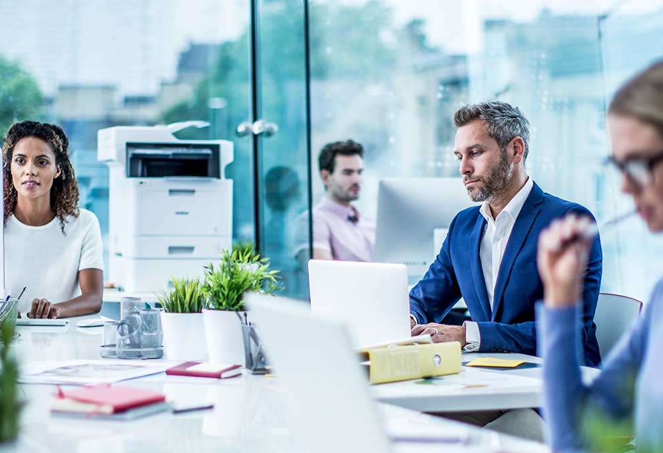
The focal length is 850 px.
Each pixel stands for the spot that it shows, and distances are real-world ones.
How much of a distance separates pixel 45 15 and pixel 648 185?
5.53m

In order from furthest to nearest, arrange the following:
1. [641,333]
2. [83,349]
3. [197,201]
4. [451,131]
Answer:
[451,131] → [197,201] → [83,349] → [641,333]

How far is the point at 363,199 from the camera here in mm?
5790

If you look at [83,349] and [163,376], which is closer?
[163,376]

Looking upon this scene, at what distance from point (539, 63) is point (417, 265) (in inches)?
91.1

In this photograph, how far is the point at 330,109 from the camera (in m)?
5.84

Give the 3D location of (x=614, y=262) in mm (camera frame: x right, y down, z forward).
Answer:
(1509, 192, 4554)

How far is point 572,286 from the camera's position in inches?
47.5

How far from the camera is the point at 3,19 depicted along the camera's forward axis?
5782 millimetres

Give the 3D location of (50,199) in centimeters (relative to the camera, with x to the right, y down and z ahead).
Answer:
(-115, -11, 347)

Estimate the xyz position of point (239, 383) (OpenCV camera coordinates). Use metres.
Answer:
(-0.20, 0.35, 1.89)

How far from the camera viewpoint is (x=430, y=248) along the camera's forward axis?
3049mm

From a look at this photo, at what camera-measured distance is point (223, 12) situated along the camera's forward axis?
614cm

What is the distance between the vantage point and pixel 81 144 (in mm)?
5971

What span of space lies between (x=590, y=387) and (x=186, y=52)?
527 cm

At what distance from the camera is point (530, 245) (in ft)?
8.42

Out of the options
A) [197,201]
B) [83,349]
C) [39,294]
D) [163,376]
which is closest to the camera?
[163,376]

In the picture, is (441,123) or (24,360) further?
(441,123)

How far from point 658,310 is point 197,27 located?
5.32 meters

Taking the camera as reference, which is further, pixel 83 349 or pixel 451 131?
pixel 451 131

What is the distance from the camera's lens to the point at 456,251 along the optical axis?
2816 mm

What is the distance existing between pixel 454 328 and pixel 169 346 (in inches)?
31.0

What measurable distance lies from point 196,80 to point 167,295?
415 cm
